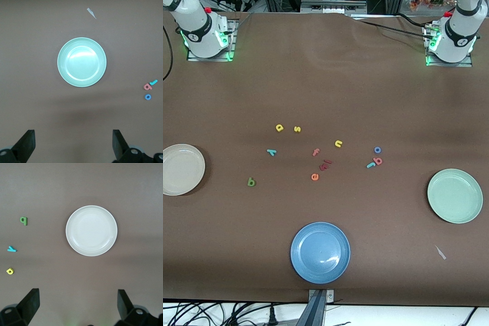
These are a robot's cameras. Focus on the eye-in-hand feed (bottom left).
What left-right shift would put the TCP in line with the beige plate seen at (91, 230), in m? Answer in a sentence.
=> The lateral shift required before the jaws line up with the beige plate seen at (91, 230) is 0.027 m right.
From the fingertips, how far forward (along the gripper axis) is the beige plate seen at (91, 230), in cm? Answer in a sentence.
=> The remaining forward travel before the fingers are even with the beige plate seen at (91, 230) is 37.8 cm.
